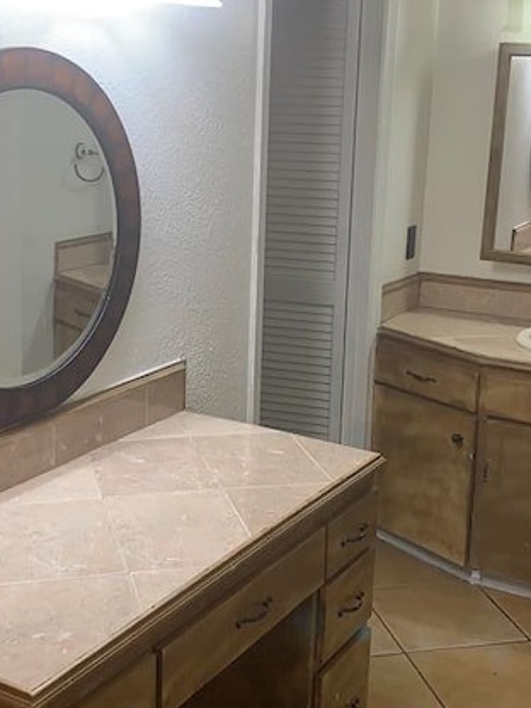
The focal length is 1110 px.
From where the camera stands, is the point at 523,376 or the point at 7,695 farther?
the point at 523,376

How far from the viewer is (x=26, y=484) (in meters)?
2.19

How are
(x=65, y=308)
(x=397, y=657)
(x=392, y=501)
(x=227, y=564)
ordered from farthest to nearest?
(x=392, y=501)
(x=397, y=657)
(x=65, y=308)
(x=227, y=564)

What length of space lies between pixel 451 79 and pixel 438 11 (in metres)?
0.24

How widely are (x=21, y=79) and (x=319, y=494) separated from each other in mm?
978

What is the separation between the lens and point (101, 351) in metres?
2.39

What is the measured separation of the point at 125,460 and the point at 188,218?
2.06 ft

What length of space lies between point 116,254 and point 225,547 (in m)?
0.76

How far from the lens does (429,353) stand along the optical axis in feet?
11.7

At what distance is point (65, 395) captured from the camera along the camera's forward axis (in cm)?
229

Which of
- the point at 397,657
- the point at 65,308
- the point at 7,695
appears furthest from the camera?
the point at 397,657

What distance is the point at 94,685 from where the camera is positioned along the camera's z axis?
62.6 inches

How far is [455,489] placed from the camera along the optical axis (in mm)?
3578

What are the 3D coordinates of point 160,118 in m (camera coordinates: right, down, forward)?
(-0.24, -0.53, 2.47)

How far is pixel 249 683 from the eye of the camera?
2363 mm

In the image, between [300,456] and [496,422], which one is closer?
[300,456]

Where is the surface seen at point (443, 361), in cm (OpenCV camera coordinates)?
(56, 2, 353)

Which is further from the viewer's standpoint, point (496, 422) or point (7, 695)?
point (496, 422)

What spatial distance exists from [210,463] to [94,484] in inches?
10.4

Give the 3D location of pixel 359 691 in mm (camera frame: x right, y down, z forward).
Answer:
(210, 752, 2510)

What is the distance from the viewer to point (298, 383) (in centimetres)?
382

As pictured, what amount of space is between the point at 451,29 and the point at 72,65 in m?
2.02

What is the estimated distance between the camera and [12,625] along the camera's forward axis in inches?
64.7
